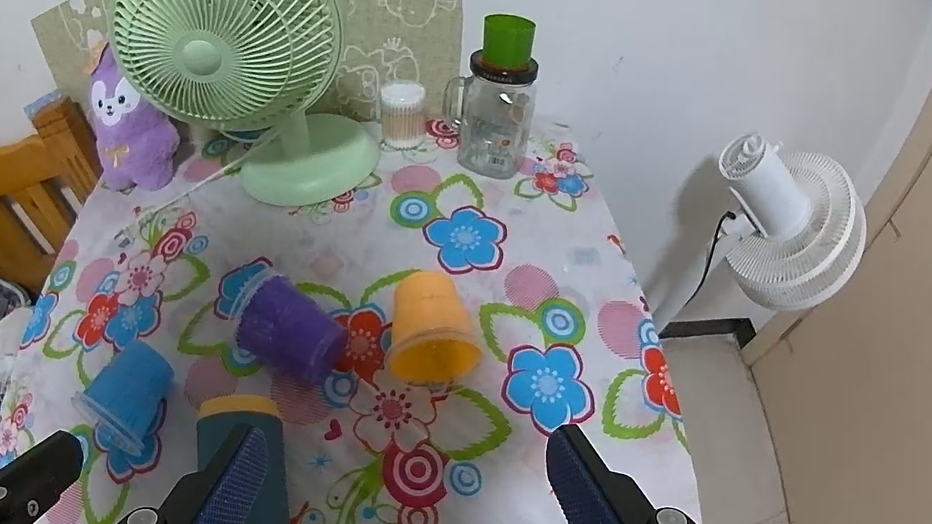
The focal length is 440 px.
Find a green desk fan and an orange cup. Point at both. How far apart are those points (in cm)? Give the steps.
Green desk fan: pixel (226, 19), depth ≈ 24.6 cm
Orange cup: pixel (434, 302), depth ≈ 32.0 cm
Difference in the image plane ≈ 25.9 cm
Depth difference = 32.0 - 24.6 = 7.4 cm
Straight-line distance = √(difference in the image plane² + depth difference²) = √(25.9² + 7.4²) = 26.9 cm
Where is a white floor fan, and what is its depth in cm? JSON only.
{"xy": [763, 242], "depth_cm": 50.4}
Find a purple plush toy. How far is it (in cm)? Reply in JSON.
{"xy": [135, 137], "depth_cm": 43.8}
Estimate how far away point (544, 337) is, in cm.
36.9
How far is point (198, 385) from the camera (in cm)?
35.0
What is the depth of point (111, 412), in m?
0.269
